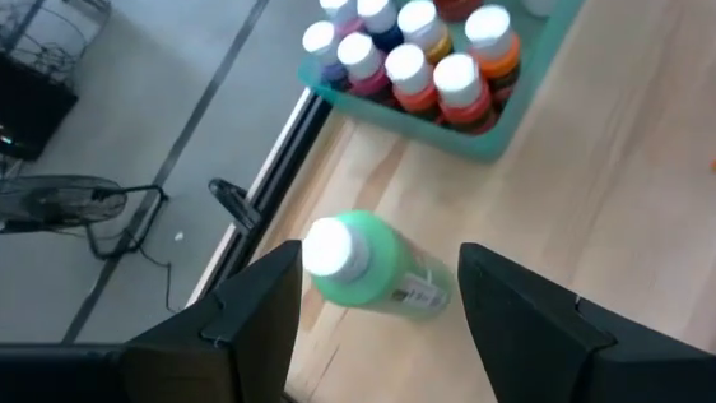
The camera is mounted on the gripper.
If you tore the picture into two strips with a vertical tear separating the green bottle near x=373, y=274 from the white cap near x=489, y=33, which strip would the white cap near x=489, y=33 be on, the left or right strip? right
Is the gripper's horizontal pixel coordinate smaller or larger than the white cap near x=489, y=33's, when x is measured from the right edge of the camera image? larger
